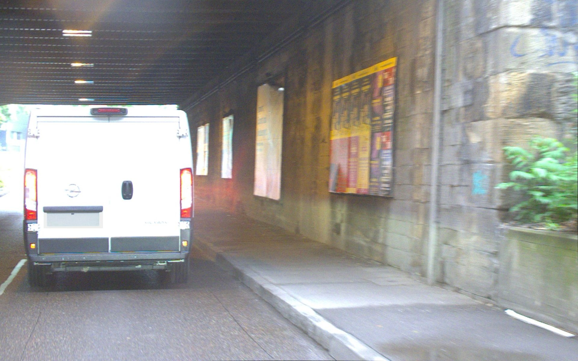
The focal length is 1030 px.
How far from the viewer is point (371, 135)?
48.3ft

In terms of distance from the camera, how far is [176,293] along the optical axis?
12.4 m

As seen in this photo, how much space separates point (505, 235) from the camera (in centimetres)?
978

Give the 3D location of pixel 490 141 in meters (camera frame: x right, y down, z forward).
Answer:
(2.04, -0.36, 10.32)

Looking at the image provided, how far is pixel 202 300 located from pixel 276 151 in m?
11.0

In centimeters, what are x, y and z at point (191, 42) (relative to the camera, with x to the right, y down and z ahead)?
(-233, -325, 2510)

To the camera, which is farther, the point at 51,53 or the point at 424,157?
the point at 51,53

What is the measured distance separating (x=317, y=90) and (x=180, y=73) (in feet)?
52.1

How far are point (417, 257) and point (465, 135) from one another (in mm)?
2083

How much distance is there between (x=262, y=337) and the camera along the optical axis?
31.6 feet

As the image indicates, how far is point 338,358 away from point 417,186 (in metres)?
4.77

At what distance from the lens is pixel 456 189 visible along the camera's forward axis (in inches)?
442

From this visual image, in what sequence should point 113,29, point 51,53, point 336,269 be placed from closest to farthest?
point 336,269
point 113,29
point 51,53

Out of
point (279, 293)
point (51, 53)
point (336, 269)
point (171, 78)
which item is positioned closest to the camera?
point (279, 293)

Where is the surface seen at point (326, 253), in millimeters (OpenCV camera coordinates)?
(625, 1212, 16466)

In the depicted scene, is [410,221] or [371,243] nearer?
[410,221]

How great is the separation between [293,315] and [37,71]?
24.9 m

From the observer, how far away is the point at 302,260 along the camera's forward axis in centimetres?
1531

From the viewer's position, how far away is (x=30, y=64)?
30.3 m

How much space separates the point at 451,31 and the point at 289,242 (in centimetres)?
794

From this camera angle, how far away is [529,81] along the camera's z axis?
32.2 feet

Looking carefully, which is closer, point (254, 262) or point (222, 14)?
point (254, 262)

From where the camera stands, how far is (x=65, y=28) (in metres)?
23.1
